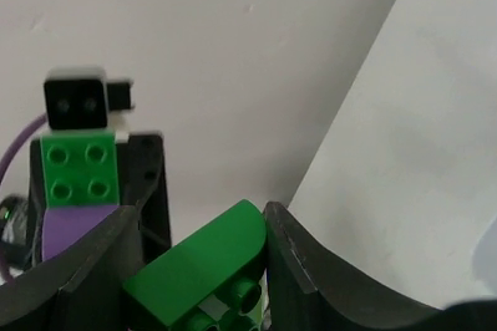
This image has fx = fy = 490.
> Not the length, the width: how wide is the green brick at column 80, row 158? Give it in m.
roughly 0.033m
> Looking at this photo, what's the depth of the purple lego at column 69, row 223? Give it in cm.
roughly 21.6cm
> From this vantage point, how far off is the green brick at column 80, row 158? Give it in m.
roughly 0.218m
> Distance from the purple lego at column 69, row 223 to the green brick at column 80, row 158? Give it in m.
roughly 0.029m
